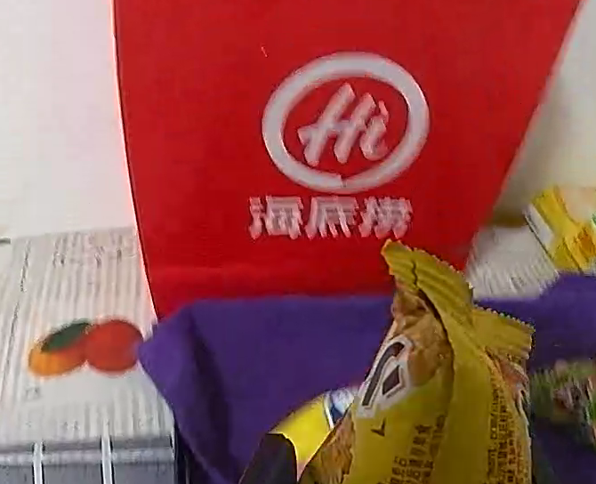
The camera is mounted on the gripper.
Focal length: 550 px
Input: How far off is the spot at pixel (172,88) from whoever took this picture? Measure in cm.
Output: About 24.6 centimetres.
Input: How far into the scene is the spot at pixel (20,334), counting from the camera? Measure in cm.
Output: Maybe 34.8 centimetres.
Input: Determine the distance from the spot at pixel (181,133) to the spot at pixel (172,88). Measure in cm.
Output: Roughly 2.7 centimetres in a straight line.
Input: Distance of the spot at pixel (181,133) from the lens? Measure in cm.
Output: 26.6 centimetres, roughly.
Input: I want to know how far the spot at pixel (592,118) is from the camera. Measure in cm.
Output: Looks like 44.9 centimetres.
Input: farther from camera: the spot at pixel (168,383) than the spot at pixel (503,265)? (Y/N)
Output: N
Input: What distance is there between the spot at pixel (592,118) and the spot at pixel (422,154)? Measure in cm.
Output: That's roughly 26.5 centimetres.
